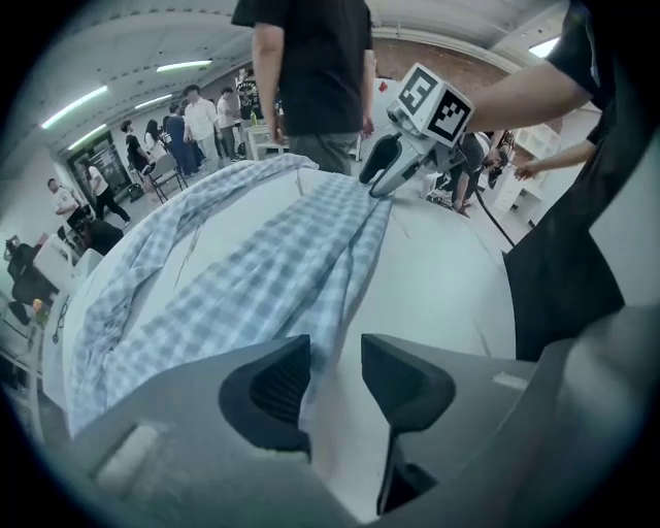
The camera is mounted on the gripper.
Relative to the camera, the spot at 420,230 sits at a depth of 20.2 cm.
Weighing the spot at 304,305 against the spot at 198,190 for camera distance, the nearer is the spot at 304,305.
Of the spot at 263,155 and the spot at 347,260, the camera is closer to the spot at 347,260.
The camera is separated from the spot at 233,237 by 18.4 cm.
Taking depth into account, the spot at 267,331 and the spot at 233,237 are 13.7 cm apart.
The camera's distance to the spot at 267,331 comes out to 11.3 cm.
